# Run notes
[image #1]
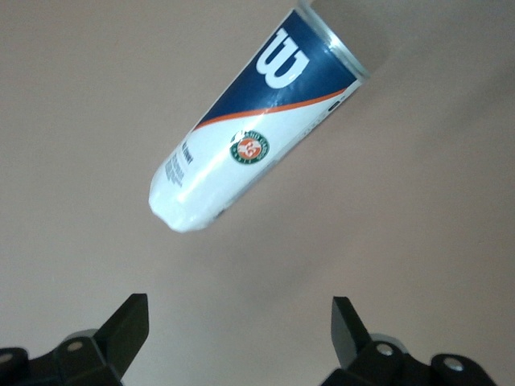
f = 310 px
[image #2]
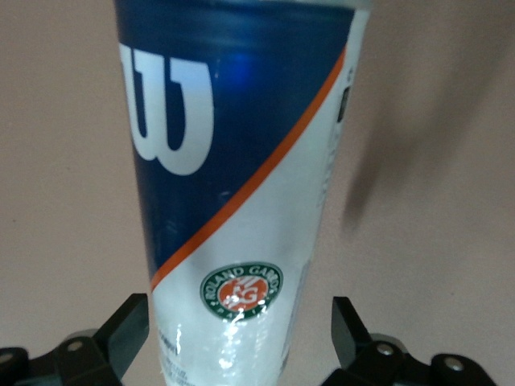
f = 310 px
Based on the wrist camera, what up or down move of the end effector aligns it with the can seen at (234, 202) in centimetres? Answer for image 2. 6.7 cm up in the tool frame.
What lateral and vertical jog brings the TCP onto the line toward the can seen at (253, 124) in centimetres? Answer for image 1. Needs 0.6 cm right and 10.9 cm up to point at the can seen at (253, 124).
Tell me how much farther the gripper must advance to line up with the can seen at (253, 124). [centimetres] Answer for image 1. That'd be 7.2 cm.
